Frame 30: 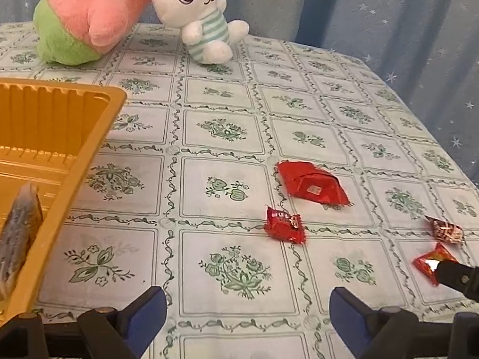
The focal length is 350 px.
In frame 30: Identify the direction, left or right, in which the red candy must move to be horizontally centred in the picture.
Left.
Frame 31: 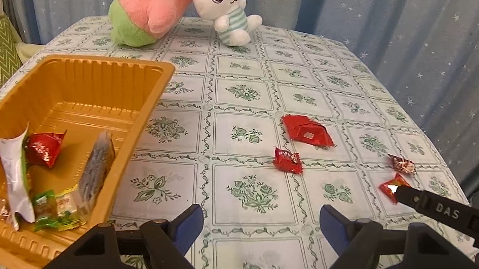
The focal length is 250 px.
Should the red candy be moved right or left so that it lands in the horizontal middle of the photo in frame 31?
Left.
